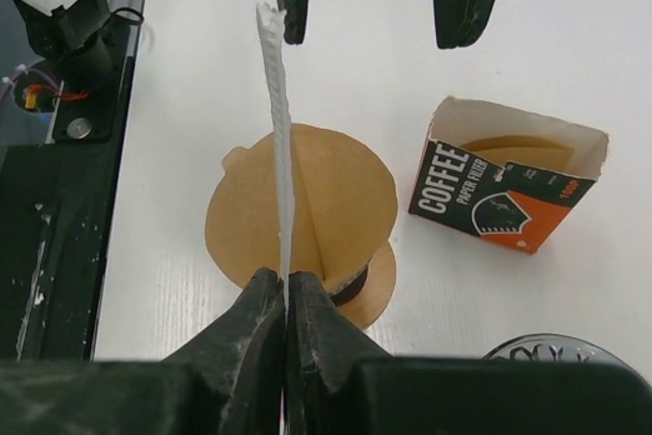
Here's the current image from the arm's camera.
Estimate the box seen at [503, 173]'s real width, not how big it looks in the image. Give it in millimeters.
132 millimeters
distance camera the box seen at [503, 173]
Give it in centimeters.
40.4 centimeters
